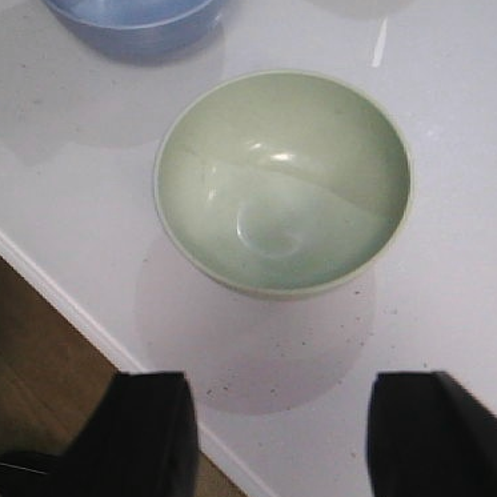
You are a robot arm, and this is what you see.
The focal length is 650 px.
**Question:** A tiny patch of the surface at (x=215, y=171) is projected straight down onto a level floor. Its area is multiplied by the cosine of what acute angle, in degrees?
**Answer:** 50

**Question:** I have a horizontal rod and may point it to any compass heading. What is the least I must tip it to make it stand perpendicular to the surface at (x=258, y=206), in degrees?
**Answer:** 80

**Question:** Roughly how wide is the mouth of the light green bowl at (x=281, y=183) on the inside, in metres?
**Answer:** 0.119

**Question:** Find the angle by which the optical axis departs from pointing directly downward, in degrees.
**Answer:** 25

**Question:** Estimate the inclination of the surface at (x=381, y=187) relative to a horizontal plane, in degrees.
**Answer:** 62

